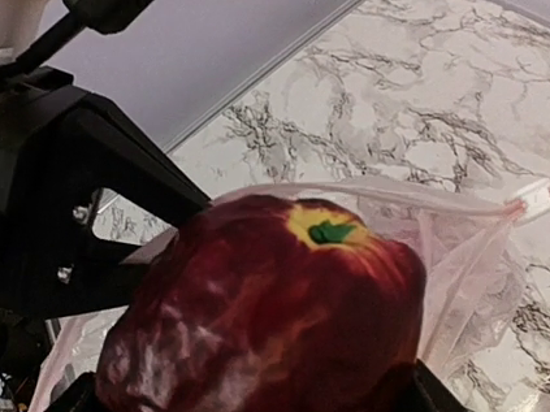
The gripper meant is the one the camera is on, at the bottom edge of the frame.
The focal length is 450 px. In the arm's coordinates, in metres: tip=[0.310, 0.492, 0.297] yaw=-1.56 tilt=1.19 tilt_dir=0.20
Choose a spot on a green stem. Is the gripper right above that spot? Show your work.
Green stem: pixel (329, 233)
Spot straight below the gripper: (241, 395)
Gap right in the picture ~ 0.029 m
Gap up in the picture ~ 0.025 m
Picture right, in the arm's axes = (cos(yaw), sin(yaw)) = (cos(-1.56), sin(-1.56)) = (0.011, -1.000)
Picture up, in the arm's axes = (-sin(yaw), cos(yaw)) = (1.000, 0.011)
Move = gap right * picture right + gap up * picture up = 0.029 * (0.011, -1.000) + 0.025 * (1.000, 0.011) = (0.025, -0.029) m
Goal = tip + move = (0.310, 0.492) + (0.025, -0.029) = (0.335, 0.463) m
Distance to move = sqrt(0.025**2 + (-0.029)**2) = 0.038 m
Lined up (within 0.02 m)? 0.038 >= 0.02, so no
